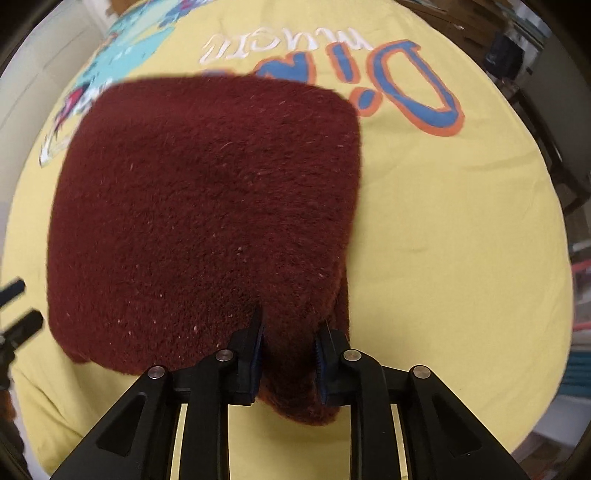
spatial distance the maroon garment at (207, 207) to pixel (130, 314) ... 9.4 cm
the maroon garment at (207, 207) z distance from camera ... 13.2 cm
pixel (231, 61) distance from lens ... 22.8 cm
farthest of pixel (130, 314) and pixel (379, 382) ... pixel (130, 314)
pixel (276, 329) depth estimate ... 10.0 cm
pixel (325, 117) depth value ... 14.4 cm
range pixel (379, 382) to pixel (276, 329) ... 5.4 cm
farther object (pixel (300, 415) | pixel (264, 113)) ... pixel (264, 113)
